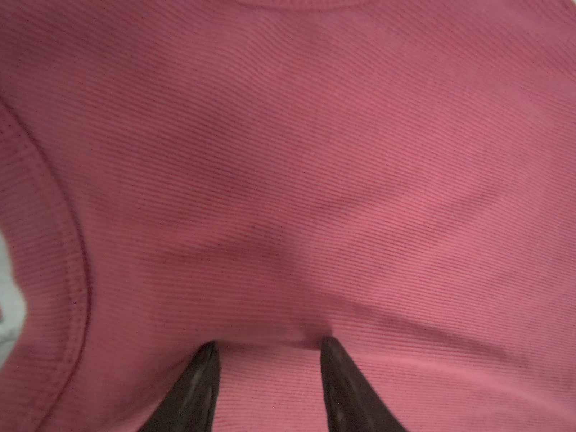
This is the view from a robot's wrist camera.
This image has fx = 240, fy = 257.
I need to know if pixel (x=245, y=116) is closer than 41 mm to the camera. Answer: no
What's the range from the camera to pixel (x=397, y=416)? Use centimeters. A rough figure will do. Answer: I'd say 12 cm.
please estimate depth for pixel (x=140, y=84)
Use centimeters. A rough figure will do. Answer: Estimated at 7 cm.
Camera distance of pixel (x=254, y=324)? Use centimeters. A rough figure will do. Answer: Depth: 9 cm.
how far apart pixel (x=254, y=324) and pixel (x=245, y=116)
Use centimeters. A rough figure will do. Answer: Around 7 cm, point to point.
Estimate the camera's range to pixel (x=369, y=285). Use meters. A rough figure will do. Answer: Roughly 0.10 m.
